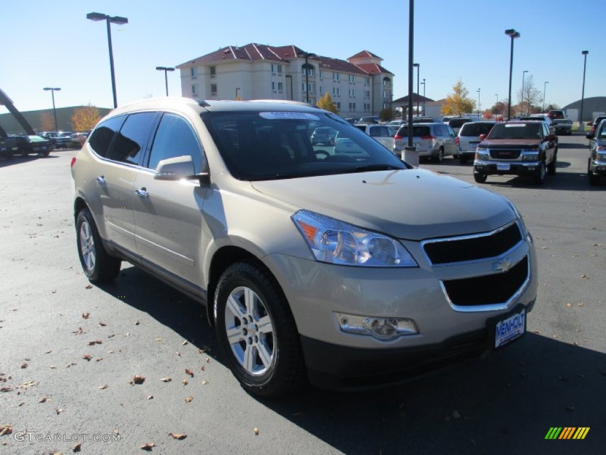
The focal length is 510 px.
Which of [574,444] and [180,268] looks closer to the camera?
[574,444]

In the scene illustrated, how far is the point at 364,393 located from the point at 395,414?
327 millimetres

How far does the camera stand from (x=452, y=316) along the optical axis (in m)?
2.69

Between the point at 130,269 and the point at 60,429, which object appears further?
the point at 130,269

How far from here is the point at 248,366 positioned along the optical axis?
10.8 feet

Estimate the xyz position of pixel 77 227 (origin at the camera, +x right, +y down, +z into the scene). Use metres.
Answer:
(-2.64, 0.00, 5.96)

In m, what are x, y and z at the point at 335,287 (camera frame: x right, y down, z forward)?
(0.17, 0.31, 2.65)

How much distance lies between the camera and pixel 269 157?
3.81 m

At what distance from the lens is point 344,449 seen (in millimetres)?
2766

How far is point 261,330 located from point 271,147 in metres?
1.49

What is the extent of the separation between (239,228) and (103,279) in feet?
10.4

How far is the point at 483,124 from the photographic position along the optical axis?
21.1 meters

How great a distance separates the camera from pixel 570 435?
113 inches

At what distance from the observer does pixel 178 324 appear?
4.57 m

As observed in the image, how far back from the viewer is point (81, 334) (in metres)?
4.40

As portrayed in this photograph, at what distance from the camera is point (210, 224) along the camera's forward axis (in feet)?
11.3

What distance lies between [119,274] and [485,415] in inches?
181

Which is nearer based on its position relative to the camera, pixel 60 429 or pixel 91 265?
pixel 60 429

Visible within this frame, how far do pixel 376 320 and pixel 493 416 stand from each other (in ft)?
3.51

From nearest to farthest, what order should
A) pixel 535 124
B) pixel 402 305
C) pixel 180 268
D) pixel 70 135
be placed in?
pixel 402 305, pixel 180 268, pixel 535 124, pixel 70 135

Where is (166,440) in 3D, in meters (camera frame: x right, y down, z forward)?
(-0.78, 1.21, 2.89)

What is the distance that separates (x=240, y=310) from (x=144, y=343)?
137cm

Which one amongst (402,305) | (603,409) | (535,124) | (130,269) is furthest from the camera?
(535,124)
